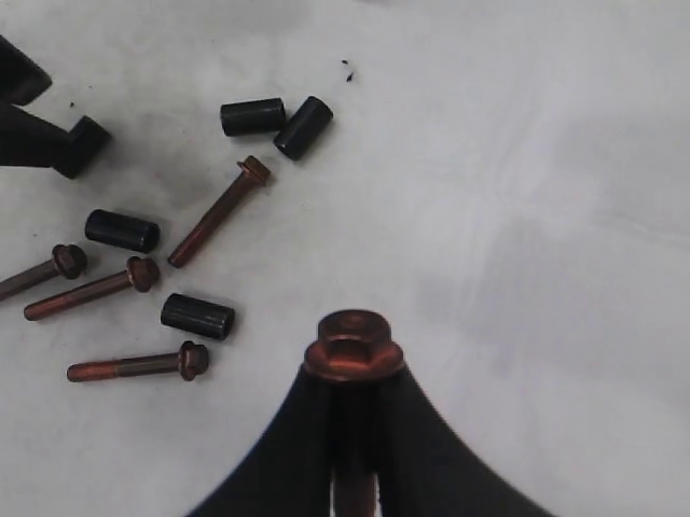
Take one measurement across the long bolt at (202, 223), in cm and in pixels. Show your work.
Real span ≈ 7.3 cm
Opposite edges: (168, 259), (261, 163)
Apparent span = sqrt((261 - 168)^2 + (259 - 163)^2) = 134 px
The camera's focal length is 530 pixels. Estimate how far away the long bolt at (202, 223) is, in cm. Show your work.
Distance = focal length * real span / apparent span = 530 * 7.3 / 134 = 28.9 cm
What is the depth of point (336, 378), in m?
0.098
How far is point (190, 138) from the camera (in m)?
0.304
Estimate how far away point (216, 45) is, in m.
0.304
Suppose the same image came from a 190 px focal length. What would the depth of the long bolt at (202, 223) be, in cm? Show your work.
Distance = focal length * real span / apparent span = 190 * 7.3 / 134 = 10.4 cm
